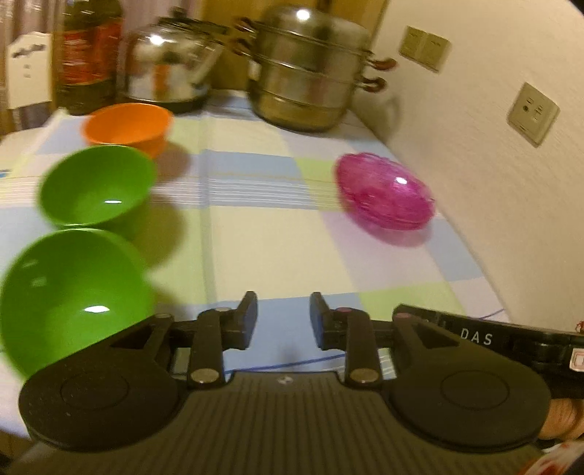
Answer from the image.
Question: Give me the range from the camera to the point at column 302, row 387.
[A] 0.057 m
[B] 0.036 m
Answer: [A] 0.057 m

Question: Give me the range from the camera to the point at column 441, row 216.
[A] 0.232 m
[B] 0.508 m
Answer: [B] 0.508 m

Question: Give me the range from the camera to the point at column 473, row 41.
[A] 0.362 m
[B] 0.202 m
[C] 0.063 m
[D] 0.113 m
Answer: [A] 0.362 m

